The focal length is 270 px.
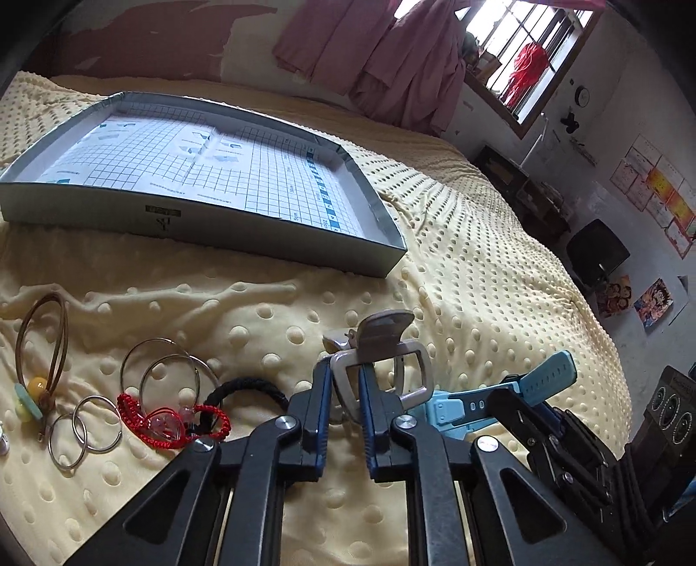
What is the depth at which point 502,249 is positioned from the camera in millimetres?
427

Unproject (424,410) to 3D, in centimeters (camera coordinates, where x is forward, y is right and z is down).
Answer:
(14.4, 4.8, 6.2)

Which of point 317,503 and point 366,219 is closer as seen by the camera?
point 317,503

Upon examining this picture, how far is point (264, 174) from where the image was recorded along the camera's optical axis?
0.239 metres

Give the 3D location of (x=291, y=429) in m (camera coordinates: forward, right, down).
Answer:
(0.075, -0.016, 0.038)

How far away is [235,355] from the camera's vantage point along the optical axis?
0.399ft

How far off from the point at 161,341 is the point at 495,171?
5.376 feet

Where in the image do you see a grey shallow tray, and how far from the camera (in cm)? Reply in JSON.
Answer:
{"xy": [208, 217], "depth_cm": 13.2}

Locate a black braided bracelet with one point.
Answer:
(248, 387)

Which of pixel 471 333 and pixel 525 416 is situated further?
pixel 471 333

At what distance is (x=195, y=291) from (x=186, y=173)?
0.136 meters

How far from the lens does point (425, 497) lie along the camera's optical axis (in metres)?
0.048

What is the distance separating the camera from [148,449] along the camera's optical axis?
8.1cm

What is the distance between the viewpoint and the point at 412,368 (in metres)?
0.154

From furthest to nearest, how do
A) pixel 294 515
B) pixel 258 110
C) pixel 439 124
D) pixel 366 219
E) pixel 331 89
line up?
pixel 439 124
pixel 331 89
pixel 258 110
pixel 366 219
pixel 294 515

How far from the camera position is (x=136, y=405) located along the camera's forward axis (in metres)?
0.092

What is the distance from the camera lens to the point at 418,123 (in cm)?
104.9

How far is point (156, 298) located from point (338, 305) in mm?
107

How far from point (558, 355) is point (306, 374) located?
0.129 metres

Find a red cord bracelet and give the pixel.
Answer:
(174,424)
